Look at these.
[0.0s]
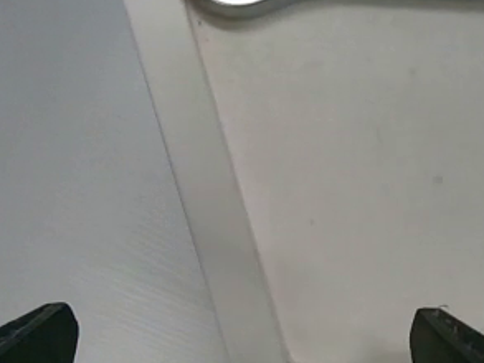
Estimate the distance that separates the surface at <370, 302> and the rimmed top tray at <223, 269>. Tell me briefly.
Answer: Roughly 44 mm in a straight line.
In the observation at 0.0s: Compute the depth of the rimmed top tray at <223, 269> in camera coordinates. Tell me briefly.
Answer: I'd estimate 169 mm.
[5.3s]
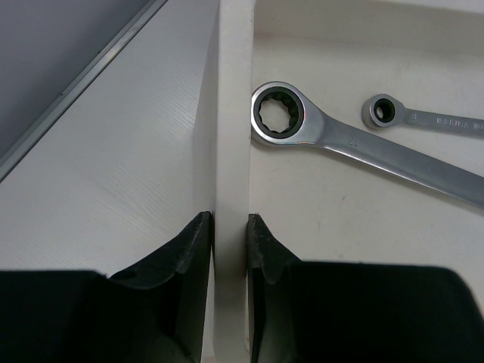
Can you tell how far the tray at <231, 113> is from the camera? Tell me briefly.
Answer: Somewhere near 123 mm.
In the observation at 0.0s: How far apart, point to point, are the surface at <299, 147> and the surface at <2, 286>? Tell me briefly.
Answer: Looks like 300 mm.
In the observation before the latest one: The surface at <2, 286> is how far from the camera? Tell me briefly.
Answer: Its depth is about 418 mm.
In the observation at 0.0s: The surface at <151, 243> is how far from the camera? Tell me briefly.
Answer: Estimated at 421 mm.
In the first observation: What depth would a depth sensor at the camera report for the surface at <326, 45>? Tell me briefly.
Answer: 188 mm.
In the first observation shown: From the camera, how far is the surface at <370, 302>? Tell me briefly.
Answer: 180 mm or so.
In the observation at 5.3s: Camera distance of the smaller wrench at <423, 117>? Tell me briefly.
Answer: The camera is 165 mm from the smaller wrench at <423, 117>.
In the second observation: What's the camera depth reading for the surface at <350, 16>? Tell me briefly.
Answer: It's about 142 mm away.
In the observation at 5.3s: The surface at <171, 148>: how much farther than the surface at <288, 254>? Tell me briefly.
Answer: The surface at <171, 148> is farther by 289 mm.
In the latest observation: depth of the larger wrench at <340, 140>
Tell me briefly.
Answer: The camera is 152 mm from the larger wrench at <340, 140>.
